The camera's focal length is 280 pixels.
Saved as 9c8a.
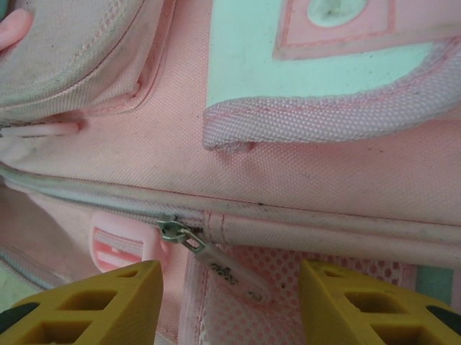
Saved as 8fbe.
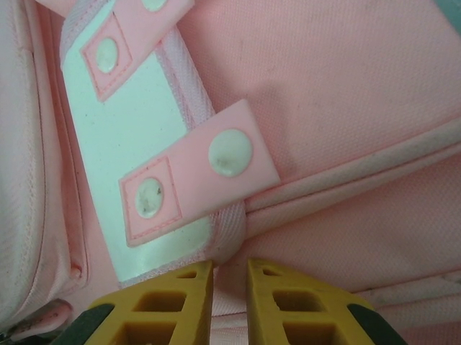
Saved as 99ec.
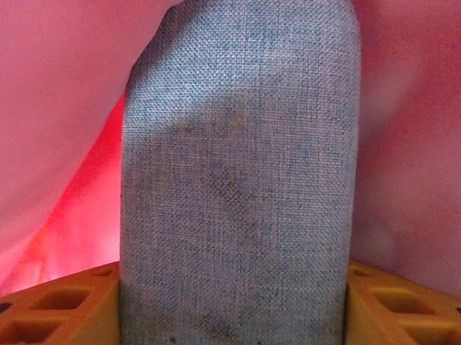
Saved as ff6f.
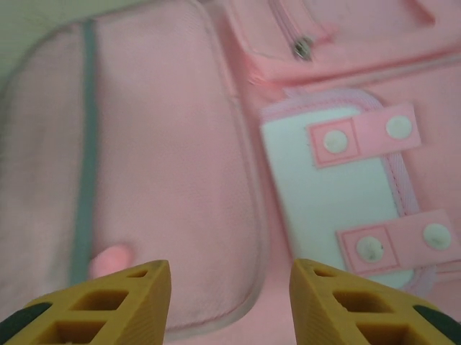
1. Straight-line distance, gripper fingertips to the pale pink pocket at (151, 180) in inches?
3.6
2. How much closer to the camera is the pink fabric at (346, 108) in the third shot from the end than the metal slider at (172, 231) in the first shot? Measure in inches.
0.9
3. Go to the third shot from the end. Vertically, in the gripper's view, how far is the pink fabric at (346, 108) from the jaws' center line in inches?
up 2.1
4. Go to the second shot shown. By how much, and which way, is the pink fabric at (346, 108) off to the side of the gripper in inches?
right 1.2
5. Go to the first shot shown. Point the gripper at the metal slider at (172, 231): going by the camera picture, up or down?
up
